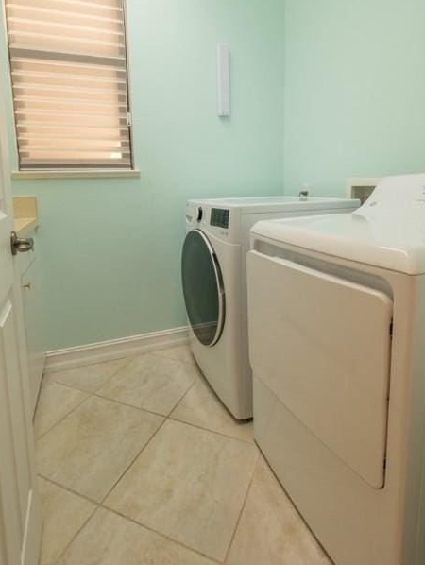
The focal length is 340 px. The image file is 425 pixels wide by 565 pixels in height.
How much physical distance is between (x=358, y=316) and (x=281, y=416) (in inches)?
22.4

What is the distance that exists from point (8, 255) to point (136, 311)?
1338 mm

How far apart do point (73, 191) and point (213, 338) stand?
1.11 m

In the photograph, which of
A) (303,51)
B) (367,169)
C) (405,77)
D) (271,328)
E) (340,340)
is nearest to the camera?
(340,340)

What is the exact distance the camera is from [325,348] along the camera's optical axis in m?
0.79

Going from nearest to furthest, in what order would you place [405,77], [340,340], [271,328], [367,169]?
[340,340]
[271,328]
[405,77]
[367,169]

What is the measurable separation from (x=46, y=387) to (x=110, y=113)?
154 centimetres

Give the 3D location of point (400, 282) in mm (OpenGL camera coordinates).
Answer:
(335, 3, -596)

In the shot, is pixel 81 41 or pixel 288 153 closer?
pixel 81 41

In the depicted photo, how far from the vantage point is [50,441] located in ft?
4.81

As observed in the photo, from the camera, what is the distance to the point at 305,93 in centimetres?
191

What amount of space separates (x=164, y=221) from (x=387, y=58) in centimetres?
137

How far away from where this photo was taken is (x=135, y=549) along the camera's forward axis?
104 centimetres

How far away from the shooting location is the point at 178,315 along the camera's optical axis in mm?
2198

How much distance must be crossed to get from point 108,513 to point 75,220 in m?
1.36

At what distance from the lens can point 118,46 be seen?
5.80ft

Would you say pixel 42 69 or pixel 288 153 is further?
pixel 288 153

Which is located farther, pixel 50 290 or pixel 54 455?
pixel 50 290

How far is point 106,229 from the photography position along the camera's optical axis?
193 centimetres

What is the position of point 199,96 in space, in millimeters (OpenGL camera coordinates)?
(-76, 1120, -1938)

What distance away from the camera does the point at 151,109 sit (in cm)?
187

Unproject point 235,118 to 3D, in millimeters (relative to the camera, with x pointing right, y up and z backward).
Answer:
(147, 1037, -2040)

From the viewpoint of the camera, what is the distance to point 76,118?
1795 mm
